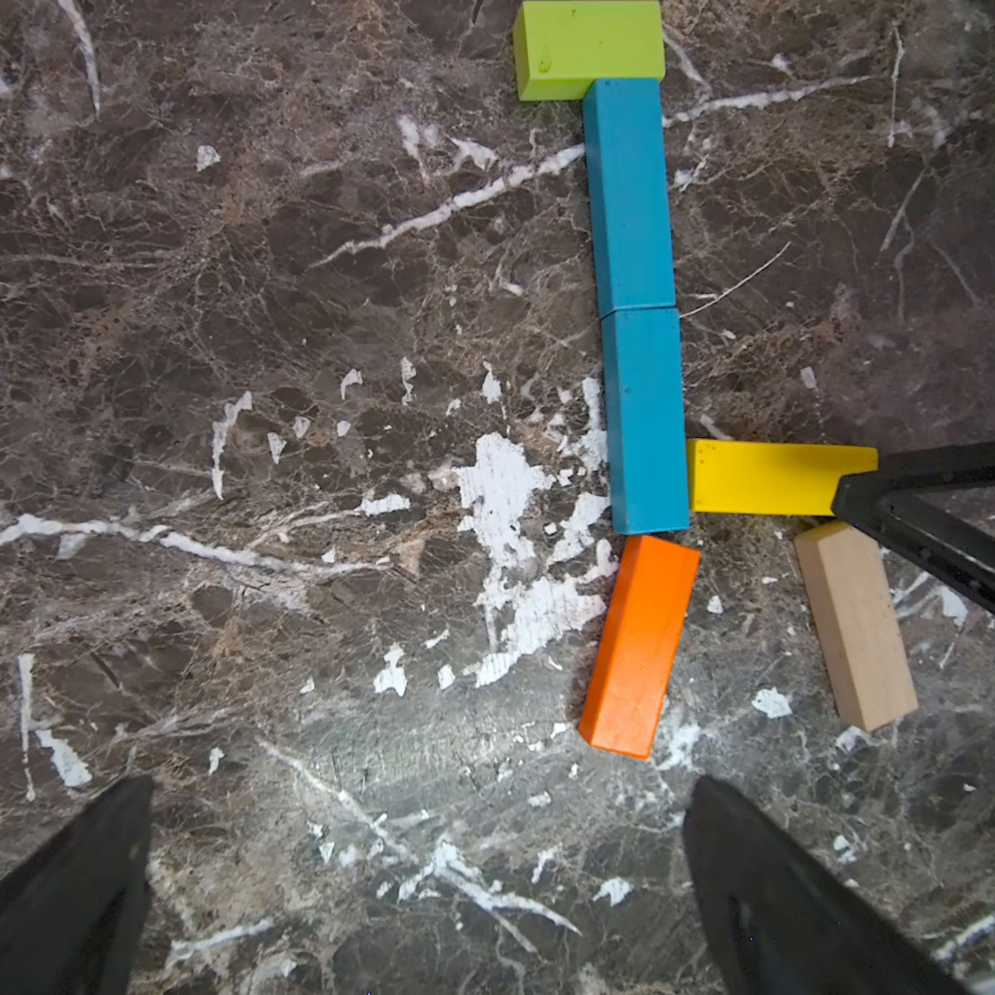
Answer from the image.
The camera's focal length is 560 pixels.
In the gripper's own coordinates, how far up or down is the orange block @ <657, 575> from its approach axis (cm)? 5.1 centimetres down
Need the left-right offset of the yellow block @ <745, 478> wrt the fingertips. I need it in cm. 14.4 centimetres right
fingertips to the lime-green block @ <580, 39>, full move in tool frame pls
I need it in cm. 6.6 centimetres right / 14.3 centimetres up / 22.4 centimetres forward
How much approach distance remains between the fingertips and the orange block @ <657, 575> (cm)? approximately 14.2 centimetres
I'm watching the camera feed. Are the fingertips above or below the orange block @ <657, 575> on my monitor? below
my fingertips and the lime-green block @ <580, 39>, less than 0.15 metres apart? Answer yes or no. no
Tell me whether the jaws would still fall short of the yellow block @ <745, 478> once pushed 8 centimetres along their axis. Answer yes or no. yes
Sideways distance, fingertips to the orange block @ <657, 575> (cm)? 10.4 centimetres right
